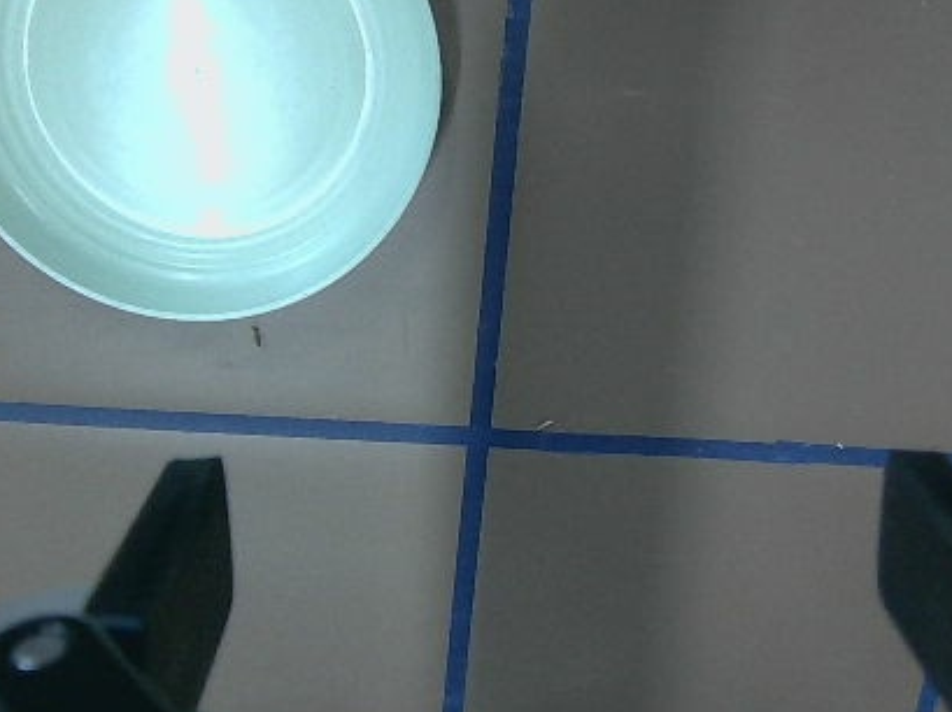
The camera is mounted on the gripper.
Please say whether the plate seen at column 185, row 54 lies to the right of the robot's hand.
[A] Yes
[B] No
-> B
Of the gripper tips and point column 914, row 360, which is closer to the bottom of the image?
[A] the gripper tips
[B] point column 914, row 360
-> A
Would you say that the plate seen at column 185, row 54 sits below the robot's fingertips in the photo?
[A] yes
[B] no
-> B
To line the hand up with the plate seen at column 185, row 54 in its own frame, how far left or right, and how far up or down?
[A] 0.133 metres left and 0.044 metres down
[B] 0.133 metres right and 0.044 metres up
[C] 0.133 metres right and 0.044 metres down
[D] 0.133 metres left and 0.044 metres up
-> D
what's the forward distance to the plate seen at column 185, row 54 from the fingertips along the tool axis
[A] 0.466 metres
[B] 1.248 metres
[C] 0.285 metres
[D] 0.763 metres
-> C
